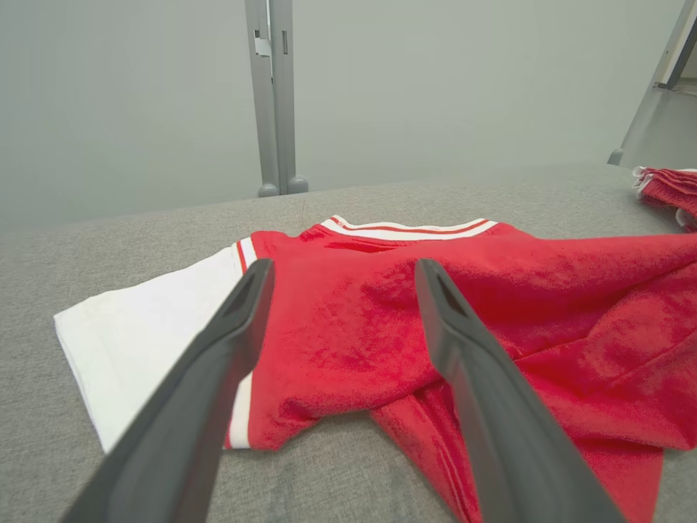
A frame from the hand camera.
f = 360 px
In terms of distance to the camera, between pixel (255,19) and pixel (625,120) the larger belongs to pixel (625,120).
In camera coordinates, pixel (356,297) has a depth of 7.4in.
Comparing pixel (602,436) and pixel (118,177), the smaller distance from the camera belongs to pixel (602,436).
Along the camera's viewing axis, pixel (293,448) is 6.6in out.
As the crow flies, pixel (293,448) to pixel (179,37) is 23.0in.
